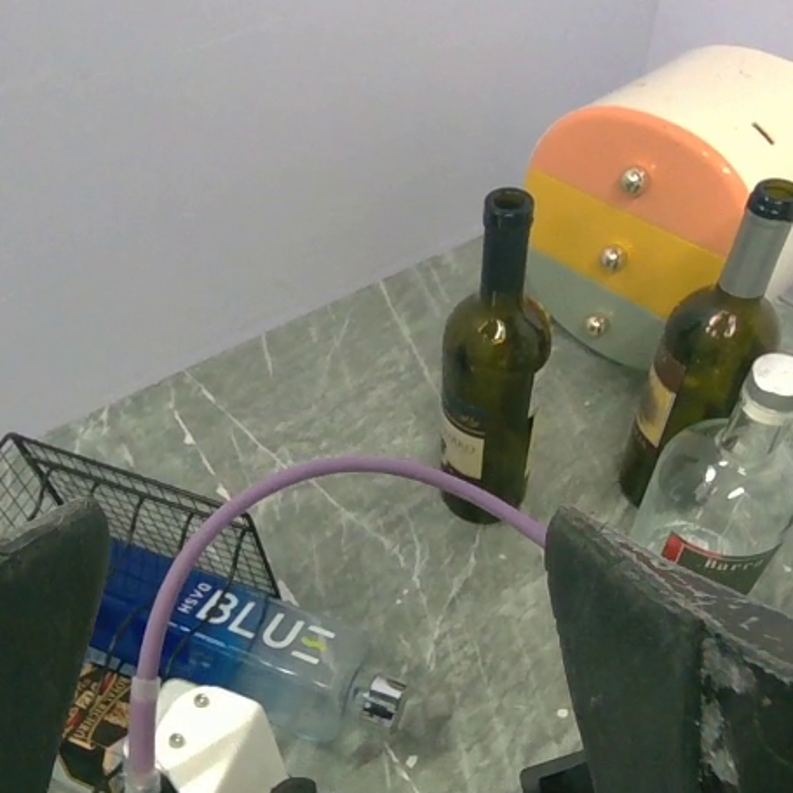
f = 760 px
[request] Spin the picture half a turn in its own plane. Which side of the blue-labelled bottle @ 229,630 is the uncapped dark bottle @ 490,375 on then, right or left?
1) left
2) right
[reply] 1) left
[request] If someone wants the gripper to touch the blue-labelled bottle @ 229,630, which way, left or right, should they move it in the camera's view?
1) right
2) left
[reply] 2) left
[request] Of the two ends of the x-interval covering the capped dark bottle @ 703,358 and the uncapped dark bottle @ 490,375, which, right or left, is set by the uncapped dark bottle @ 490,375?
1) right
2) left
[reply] 2) left
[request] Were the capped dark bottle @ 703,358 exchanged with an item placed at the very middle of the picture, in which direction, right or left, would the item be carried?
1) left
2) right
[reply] 2) right
